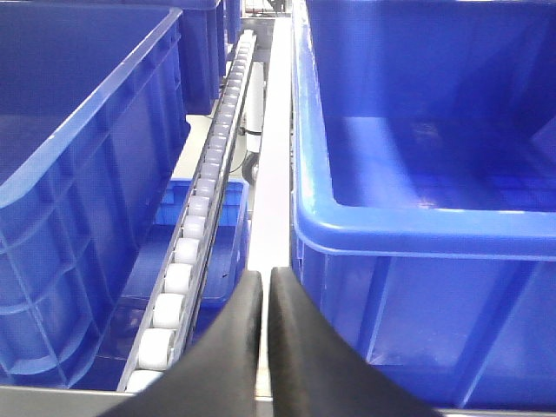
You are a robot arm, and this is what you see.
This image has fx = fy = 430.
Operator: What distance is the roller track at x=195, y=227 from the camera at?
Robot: roughly 397 mm
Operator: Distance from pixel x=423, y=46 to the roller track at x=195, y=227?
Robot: roughly 397 mm
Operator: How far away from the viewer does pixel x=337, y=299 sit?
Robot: roughly 225 mm
